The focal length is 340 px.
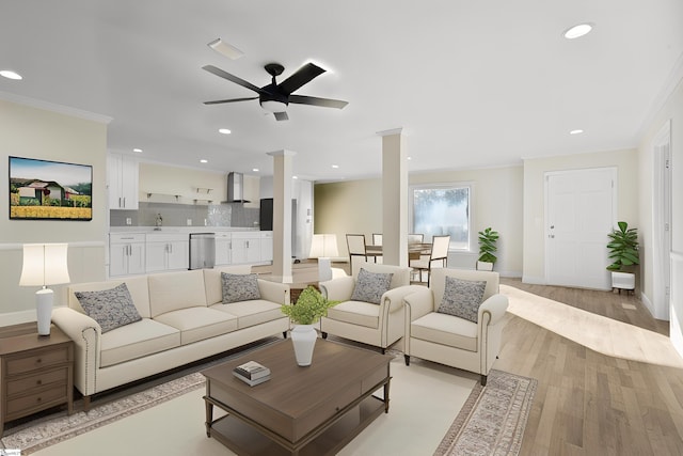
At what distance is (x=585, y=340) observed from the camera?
3.77 meters

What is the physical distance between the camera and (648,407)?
7.88ft

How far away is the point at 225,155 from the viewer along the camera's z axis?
709cm

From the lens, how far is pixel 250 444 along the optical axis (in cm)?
187

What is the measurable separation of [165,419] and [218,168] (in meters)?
7.36

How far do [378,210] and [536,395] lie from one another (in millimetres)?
7621

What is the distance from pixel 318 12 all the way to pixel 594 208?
6.46m

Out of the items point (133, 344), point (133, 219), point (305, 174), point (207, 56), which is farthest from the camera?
point (305, 174)

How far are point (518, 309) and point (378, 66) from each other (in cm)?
400

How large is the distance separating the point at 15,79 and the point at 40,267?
7.63ft

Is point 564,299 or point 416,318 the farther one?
point 564,299

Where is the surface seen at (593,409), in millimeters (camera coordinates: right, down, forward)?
(1751, 1259, 2369)

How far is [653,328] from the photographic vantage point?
4.12 meters

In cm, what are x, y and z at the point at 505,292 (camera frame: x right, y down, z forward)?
(297, 116, 618)

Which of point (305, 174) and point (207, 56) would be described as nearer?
point (207, 56)

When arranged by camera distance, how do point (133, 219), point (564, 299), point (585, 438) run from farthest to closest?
point (133, 219)
point (564, 299)
point (585, 438)

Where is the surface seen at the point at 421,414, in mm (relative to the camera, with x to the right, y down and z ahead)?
(537, 1261, 2305)

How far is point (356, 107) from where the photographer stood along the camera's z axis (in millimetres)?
4125

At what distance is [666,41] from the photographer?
107 inches

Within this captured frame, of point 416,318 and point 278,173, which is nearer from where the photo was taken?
point 416,318

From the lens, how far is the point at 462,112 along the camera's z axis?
4.34 metres

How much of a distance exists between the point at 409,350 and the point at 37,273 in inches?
116

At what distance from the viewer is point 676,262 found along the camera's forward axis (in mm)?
3350
